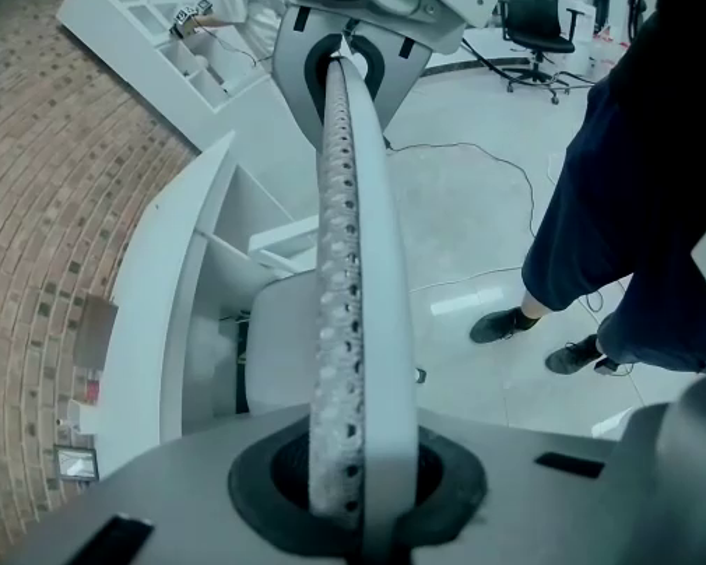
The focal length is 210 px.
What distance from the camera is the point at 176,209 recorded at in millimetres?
450

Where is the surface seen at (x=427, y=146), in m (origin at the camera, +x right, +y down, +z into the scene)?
(0.462, -0.850, 1.166)

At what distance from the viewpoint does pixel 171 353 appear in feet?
1.010

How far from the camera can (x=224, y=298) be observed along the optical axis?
0.800 meters

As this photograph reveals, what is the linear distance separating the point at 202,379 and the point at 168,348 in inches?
21.02

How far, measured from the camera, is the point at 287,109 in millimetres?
897

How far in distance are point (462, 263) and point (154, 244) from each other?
42.13 inches

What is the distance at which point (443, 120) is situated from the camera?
1220 mm

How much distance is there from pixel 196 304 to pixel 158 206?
414 millimetres

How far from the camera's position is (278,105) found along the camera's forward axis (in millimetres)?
869

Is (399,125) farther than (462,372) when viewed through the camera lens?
Yes

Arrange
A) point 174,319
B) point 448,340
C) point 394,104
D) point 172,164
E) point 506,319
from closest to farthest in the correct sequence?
point 394,104
point 174,319
point 506,319
point 448,340
point 172,164

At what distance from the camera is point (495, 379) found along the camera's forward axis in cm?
63.8

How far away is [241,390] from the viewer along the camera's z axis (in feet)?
2.992

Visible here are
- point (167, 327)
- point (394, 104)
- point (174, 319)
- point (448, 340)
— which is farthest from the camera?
point (448, 340)

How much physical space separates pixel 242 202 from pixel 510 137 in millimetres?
1528

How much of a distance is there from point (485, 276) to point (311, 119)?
34.54 inches

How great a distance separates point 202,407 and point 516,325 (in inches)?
47.46

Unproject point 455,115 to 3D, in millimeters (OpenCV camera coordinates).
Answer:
(726, -1189, 1213)

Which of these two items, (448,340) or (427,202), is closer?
(448,340)

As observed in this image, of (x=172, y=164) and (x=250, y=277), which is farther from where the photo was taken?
(x=172, y=164)

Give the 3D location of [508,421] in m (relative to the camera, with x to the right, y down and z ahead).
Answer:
(0.553, 0.479, 0.561)

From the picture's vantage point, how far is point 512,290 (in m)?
0.730
